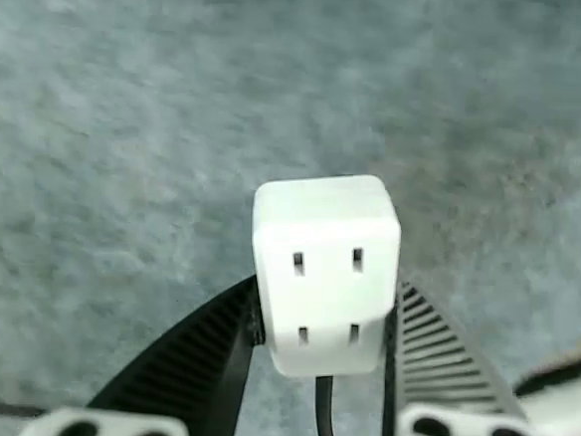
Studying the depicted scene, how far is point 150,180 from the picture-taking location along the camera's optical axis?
133mm

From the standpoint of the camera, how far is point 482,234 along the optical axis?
15.0 centimetres

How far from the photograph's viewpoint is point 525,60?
0.124 metres

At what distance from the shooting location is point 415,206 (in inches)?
5.63

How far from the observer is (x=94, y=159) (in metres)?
0.129

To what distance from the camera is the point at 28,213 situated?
0.443 ft

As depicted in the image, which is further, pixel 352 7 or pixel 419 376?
pixel 352 7

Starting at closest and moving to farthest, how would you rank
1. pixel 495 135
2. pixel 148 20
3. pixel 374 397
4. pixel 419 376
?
pixel 419 376 → pixel 148 20 → pixel 495 135 → pixel 374 397

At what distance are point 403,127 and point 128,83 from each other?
0.077 meters

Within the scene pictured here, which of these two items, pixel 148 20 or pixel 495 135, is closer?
pixel 148 20

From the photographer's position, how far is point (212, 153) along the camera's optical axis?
0.428 feet

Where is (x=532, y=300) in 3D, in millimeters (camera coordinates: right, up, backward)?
(88, -30, -165)

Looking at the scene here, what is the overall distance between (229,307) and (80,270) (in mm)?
62

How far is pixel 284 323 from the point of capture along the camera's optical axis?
109 mm

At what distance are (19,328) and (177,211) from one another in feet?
0.241

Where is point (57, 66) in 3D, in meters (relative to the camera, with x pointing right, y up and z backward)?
(-0.060, 0.039, -0.116)

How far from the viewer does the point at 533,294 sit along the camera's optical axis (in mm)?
164

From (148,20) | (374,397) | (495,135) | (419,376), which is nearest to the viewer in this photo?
(419,376)

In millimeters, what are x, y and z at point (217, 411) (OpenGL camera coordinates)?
(-15, -39, -89)

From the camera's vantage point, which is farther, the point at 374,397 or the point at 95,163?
the point at 374,397

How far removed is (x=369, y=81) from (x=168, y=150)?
60mm

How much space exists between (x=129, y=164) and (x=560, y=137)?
0.127 meters

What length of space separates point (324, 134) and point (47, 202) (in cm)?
8.4
